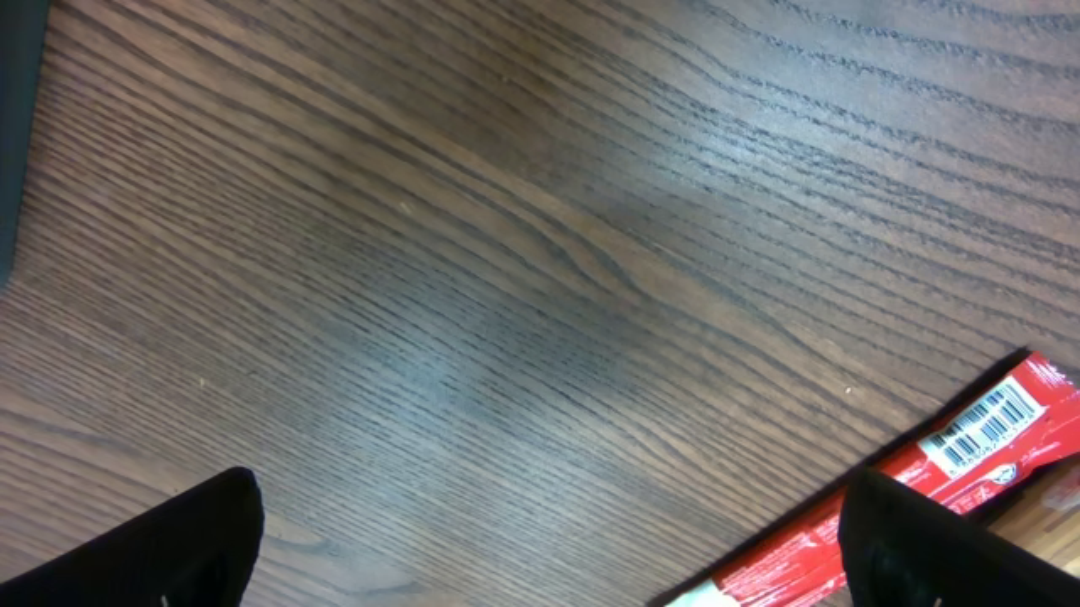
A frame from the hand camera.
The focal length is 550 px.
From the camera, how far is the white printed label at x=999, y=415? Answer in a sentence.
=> Looking through the camera, the white printed label at x=999, y=415 is about 6.5in away.
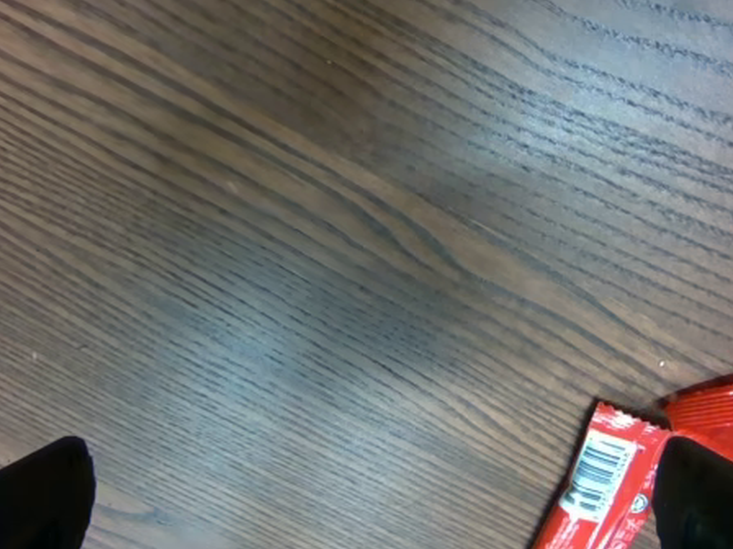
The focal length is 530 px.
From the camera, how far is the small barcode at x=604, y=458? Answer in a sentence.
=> Looking through the camera, the small barcode at x=604, y=458 is about 7.3in away.
